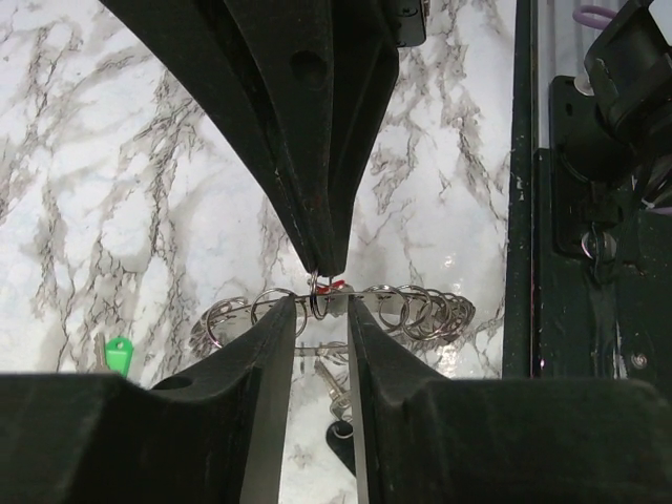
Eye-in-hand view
Operator: distance from camera to the point at (108, 175)? Roughly is fine.
Robot: about 384 millimeters
Operator: distance from camera to the point at (442, 293)? Roughly is fine.
Robot: about 340 millimeters
Operator: distance from camera to the point at (426, 79)? Roughly is fine.
Robot: about 428 millimeters
Operator: distance from camera to the point at (282, 396)? Roughly is fine.
Robot: about 120 millimeters
